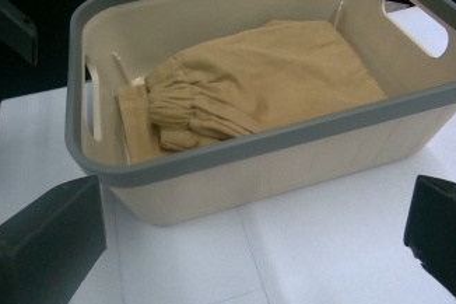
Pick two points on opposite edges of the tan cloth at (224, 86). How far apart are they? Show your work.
Real span ≈ 22.4 cm
Endpoints: (123, 113), (354, 53)
Span in the image = √((354 − 123)² + (113 − 53)²) = 239 px
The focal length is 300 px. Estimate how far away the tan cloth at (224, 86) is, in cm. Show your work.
Distance = focal length × real span ÷ span in the image = 300 × 22.4 ÷ 239 = 28.1 cm
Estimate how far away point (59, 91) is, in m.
0.315
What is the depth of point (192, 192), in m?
0.187
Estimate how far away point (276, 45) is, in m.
0.283
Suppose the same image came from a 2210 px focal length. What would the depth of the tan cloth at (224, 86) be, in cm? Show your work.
Distance = focal length × real span ÷ span in the image = 2210 × 22.4 ÷ 239 = 207.1 cm
